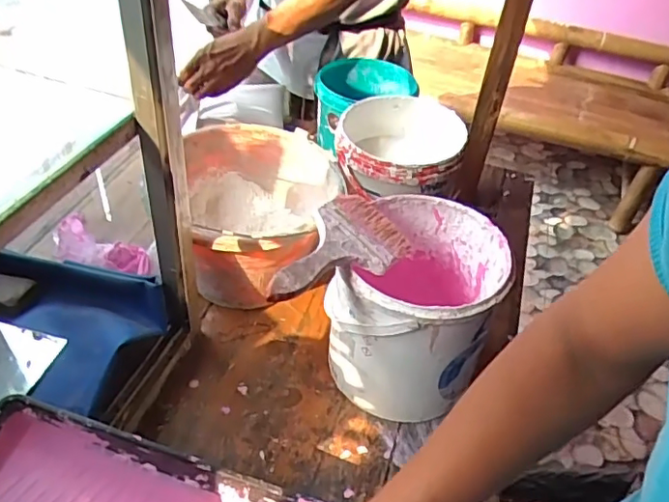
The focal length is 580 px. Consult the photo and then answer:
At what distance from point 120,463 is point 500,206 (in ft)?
2.344

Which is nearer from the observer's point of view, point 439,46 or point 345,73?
point 345,73

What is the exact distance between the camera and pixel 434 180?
71.4 cm

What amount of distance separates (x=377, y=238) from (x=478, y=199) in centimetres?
46.5

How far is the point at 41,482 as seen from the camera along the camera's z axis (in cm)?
49.4

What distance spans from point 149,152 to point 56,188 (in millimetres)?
111

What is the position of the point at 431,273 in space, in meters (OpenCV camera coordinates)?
(0.118, 0.028, 0.700)

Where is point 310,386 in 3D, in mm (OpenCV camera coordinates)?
(-28, 161, 682)

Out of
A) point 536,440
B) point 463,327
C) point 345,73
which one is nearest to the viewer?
point 536,440

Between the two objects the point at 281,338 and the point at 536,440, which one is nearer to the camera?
the point at 536,440

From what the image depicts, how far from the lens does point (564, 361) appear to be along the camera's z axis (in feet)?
1.154

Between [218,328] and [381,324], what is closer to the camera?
[381,324]

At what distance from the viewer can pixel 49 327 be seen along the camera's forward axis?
2.128ft

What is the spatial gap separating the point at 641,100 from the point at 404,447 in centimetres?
210.8

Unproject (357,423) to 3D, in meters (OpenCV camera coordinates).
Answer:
(0.026, 0.194, 0.648)

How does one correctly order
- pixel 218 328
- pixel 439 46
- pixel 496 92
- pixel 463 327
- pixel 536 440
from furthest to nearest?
pixel 439 46
pixel 496 92
pixel 218 328
pixel 463 327
pixel 536 440

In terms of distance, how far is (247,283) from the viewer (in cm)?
70.9

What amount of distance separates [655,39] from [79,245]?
2333 millimetres

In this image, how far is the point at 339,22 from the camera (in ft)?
3.243

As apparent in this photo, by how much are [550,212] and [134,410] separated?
1949mm

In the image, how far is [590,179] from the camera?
7.953ft

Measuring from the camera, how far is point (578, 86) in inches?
91.94

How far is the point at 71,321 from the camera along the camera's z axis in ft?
2.140
